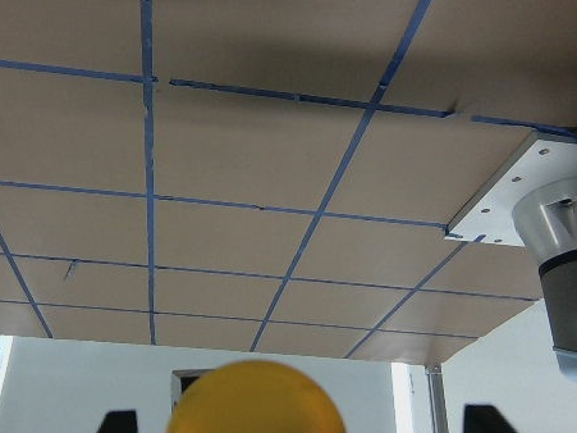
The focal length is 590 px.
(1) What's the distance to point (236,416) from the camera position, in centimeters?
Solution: 11.8 cm
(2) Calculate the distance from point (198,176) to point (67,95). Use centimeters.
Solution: 20.3 cm
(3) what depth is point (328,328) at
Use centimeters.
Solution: 131.7 cm
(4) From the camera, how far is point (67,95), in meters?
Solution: 0.623 m
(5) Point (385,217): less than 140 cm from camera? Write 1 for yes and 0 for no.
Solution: 1
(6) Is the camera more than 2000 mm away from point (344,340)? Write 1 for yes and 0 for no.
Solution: 0
